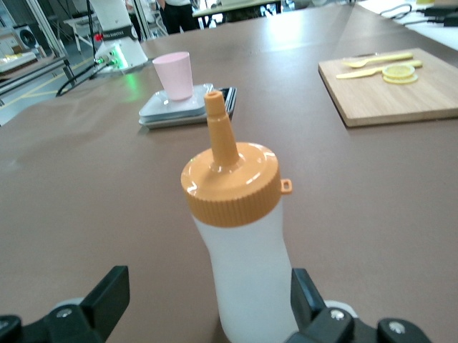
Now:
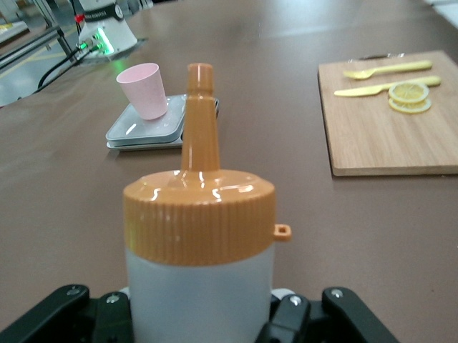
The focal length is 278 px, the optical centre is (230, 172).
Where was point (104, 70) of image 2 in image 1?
[119, 80]
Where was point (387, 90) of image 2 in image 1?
[380, 71]
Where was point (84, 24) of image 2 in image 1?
[102, 43]
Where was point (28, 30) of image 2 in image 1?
[36, 59]
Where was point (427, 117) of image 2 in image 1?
[417, 85]
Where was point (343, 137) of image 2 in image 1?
[350, 101]
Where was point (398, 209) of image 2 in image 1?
[405, 141]
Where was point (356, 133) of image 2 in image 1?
[360, 98]
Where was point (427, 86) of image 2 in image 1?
[412, 66]
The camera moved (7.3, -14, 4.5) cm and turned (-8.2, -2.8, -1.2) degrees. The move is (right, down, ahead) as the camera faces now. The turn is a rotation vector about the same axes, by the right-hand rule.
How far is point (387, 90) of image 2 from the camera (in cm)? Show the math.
Match in image 1: (380, 71)
Lens distortion: small
Corrected for the turn = (380, 71) rotated by (8.2, 2.8, 1.2) degrees = (412, 23)
Disparity in y = 23 − 90 = -67 px
Pixels from centre = 23 − 172 = -149 px
Depth = (focal length × move down − pixels from centre × move ahead) ÷ disparity = (278 × (-14) − (-149) × 4.5) ÷ (-67) = (-3892 − (-670.5)) ÷ (-67) = -3221.5 ÷ (-67) = 48.1 cm
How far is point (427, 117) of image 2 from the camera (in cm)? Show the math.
Match in image 1: (417, 85)
Lens distortion: small
Corrected for the turn = (417, 85) rotated by (8.2, 2.8, 1.2) degrees = (452, 39)
Disparity in y = 39 − 117 = -78 px
Pixels from centre = 39 − 172 = -133 px
Depth = (focal length × move down − pixels from centre × move ahead) ÷ disparity = (278 × (-14) − (-133) × 4.5) ÷ (-78) = (-3892 − (-598.5)) ÷ (-78) = -3293.5 ÷ (-78) = 42.2 cm
